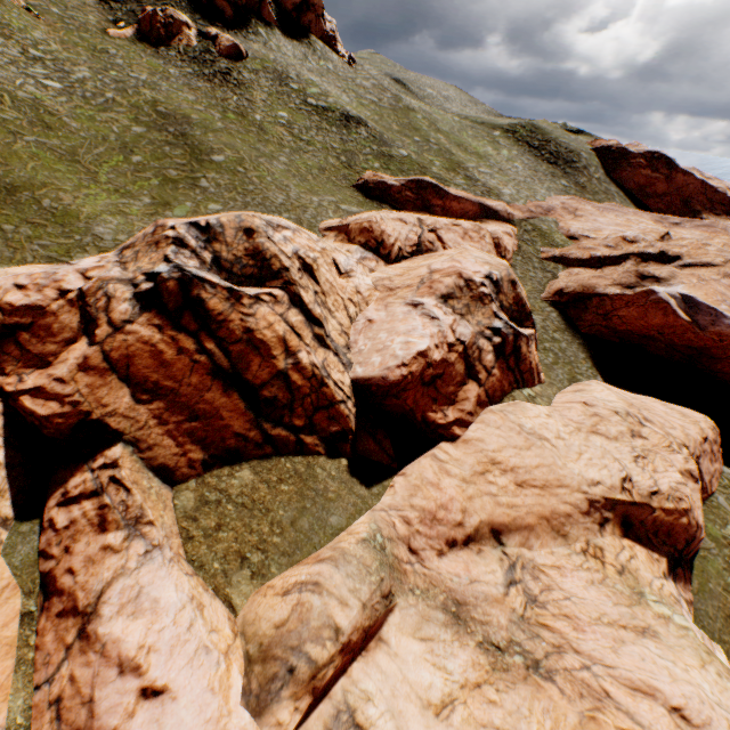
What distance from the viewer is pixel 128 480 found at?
13734mm

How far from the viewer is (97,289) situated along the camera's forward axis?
1499 cm

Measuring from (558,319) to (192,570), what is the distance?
32169 millimetres

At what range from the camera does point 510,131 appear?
201ft

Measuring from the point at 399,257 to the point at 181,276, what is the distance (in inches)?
701

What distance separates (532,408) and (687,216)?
205ft

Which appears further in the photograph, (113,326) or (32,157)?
(32,157)

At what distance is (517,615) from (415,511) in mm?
5278

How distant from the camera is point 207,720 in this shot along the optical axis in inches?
392

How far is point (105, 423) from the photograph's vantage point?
46.3ft

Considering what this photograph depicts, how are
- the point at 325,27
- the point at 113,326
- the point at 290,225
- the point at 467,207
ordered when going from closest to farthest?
1. the point at 113,326
2. the point at 290,225
3. the point at 467,207
4. the point at 325,27

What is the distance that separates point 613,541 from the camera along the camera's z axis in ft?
56.4

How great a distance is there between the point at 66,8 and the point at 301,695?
211ft

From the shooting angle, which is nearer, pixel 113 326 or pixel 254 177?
pixel 113 326

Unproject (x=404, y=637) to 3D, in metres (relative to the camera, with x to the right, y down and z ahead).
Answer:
(1.45, 10.00, 13.41)

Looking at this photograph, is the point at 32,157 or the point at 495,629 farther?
the point at 32,157

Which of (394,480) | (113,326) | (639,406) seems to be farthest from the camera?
(639,406)

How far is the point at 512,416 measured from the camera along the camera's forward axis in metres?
20.5

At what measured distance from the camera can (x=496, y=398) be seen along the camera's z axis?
71.7 ft

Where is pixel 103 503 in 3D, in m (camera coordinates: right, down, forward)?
(-9.42, 4.99, 13.14)

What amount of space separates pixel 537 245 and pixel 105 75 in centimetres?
4600

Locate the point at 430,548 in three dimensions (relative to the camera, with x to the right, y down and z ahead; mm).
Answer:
(2897, 8088, 16125)

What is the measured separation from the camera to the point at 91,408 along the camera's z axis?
549 inches
